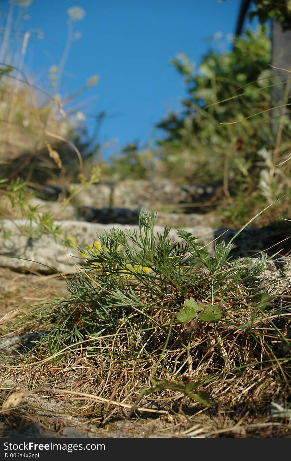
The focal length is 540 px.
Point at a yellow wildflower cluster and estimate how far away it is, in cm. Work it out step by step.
Location: (123, 271)
Opposite edges: (84, 246), (147, 273)
Size in pixels = √((147 − 84)² + (273 − 246)²) = 69 px
True size ≈ 8.0 cm
Depth = focal length × true size ÷ size in pixels = 540 × 8.0 ÷ 69 = 62.6 cm
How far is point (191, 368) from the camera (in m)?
0.56
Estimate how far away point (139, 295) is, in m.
0.60
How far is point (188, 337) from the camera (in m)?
0.56
